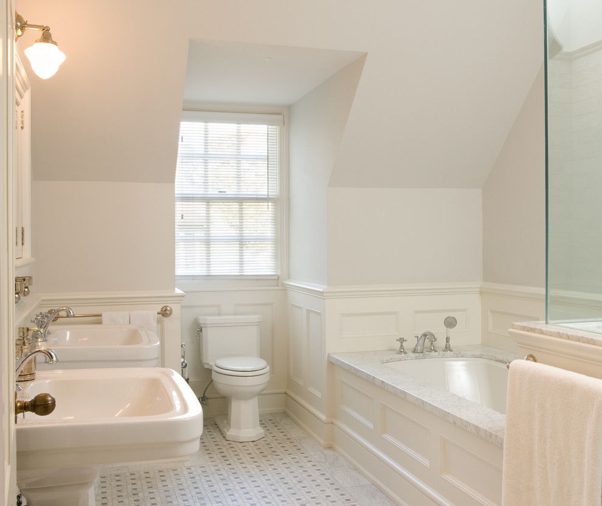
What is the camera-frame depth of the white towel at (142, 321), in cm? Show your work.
Edge pixels: (129, 313), (156, 323)
Physical span across the view ~ 16.0 cm
Apparent span = sqrt((156 - 129)**2 + (323 - 313)**2) = 29 px
Focal length ~ 670 px
Depth = focal length * physical span / apparent span = 670 * 16.0 / 29 = 369.7 cm
